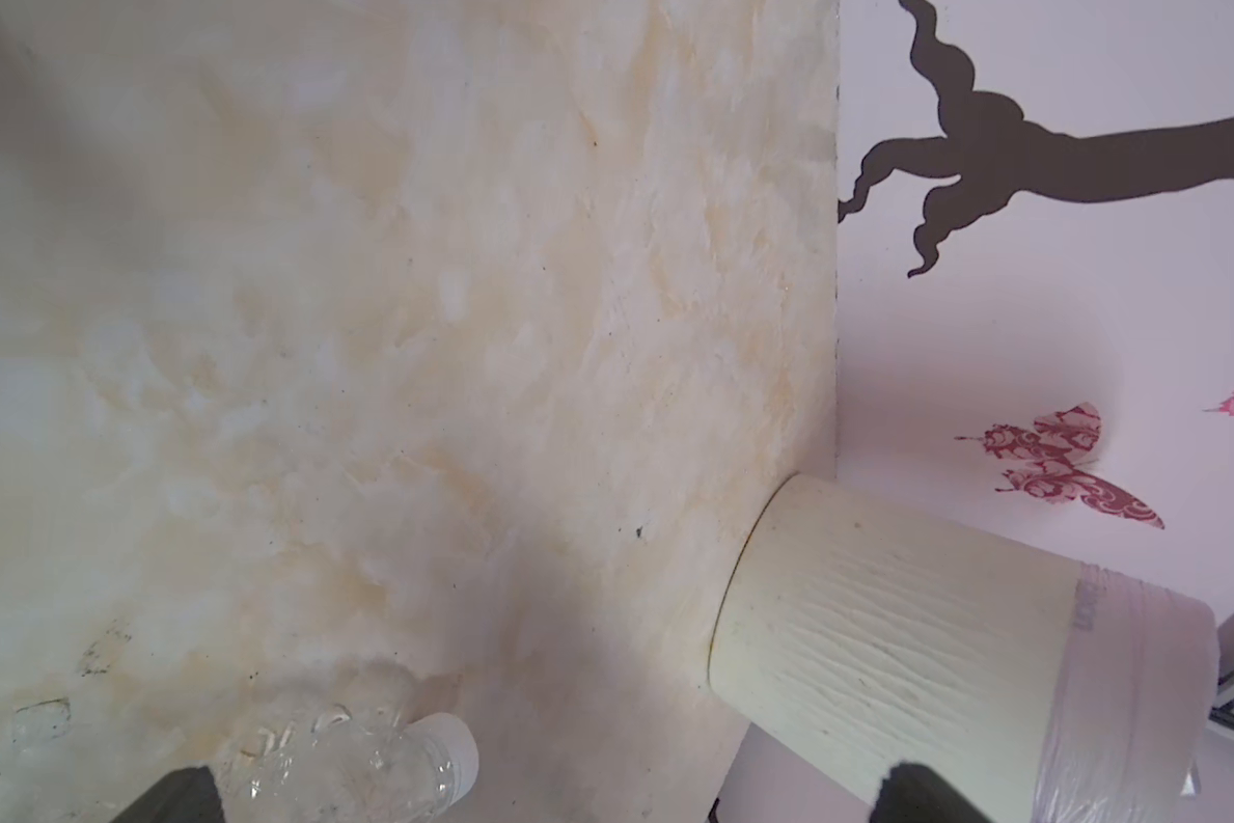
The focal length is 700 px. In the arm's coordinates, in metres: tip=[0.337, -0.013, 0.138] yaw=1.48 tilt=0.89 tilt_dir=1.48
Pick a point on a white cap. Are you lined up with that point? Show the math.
White cap: pixel (444, 736)
Going straight down, the gripper lands at: (114, 481)
Offset right in the image ≈ 0.095 m
Offset up in the image ≈ -0.171 m
Image right, in the arm's axes = (cos(yaw), sin(yaw)) = (cos(1.48), sin(1.48)) = (0.091, 0.996)
Image up, in the arm's axes = (-sin(yaw), cos(yaw)) = (-0.996, 0.091)
Move = offset right × image right + offset up × image up = 0.095 × (0.091, 0.996) + (-0.171) × (-0.996, 0.091) = (0.179, 0.079) m
New position = tip + move = (0.337, -0.013) + (0.179, 0.079) = (0.516, 0.066) m
Length of the move = √(0.179² + 0.079²) = 0.196 m
Lined up (within 0.02 m)? 0.196 ≥ 0.02, so no
